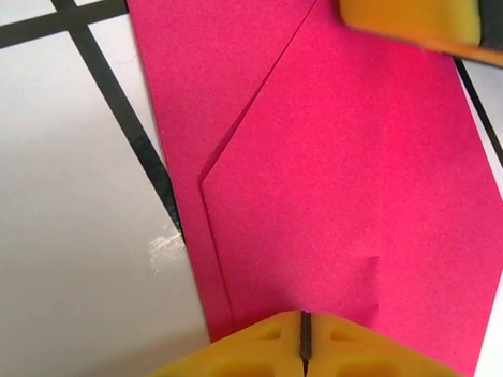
The arm's lateral step to align the jaws with the paper located at <348, 201> is 1 centimetre to the right.
The distance from the camera to the paper located at <348, 201> is 11 centimetres.
